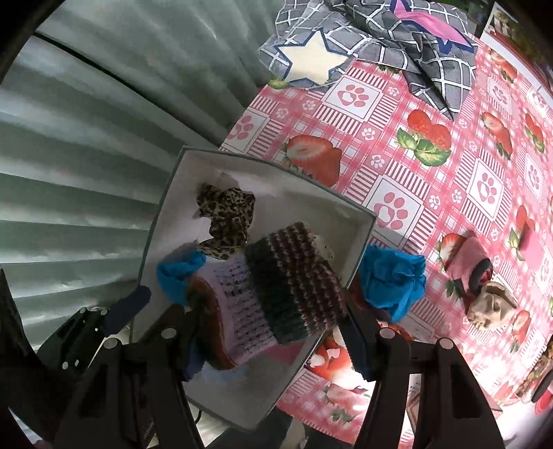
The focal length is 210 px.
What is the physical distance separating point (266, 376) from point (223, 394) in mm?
68

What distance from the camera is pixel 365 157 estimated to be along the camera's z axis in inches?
9.59

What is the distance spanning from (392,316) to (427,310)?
0.307 feet

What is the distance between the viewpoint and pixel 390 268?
0.199 meters

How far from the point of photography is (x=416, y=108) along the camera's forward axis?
22.1 cm

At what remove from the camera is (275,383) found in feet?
0.821

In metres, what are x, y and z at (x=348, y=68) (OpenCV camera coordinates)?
(0.111, -0.265, 0.245)

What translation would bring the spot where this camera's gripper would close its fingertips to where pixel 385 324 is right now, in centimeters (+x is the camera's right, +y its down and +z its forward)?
(10.6, 5.2, 5.1)

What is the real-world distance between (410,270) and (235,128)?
30.0cm

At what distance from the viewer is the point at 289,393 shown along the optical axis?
0.846 ft

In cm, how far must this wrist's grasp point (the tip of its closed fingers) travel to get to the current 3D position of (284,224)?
14.4

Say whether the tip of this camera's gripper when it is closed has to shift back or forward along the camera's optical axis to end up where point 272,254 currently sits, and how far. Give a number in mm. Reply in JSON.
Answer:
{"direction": "back", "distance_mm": 39}

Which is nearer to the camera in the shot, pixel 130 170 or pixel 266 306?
pixel 266 306

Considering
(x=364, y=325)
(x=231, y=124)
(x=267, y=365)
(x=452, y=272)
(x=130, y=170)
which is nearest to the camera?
(x=364, y=325)

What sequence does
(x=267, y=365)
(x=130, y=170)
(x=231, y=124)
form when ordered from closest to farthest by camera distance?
(x=267, y=365) < (x=130, y=170) < (x=231, y=124)

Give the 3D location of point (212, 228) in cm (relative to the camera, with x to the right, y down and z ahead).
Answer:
(-7.5, -0.8, 23.3)

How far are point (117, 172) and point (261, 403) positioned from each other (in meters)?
0.681

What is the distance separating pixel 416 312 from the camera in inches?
8.71

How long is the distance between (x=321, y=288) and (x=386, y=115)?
274 mm

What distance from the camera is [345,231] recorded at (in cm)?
24.6

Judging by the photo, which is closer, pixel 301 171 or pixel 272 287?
pixel 272 287

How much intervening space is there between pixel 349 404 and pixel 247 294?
0.301m

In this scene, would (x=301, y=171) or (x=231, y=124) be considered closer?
(x=301, y=171)

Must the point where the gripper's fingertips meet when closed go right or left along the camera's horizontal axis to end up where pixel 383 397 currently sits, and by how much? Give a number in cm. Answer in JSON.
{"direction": "right", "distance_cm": 3.0}

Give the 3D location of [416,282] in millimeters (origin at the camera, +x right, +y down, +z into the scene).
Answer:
(147, 50, 190)

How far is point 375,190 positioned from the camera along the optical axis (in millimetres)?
240

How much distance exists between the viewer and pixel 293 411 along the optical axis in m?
0.247
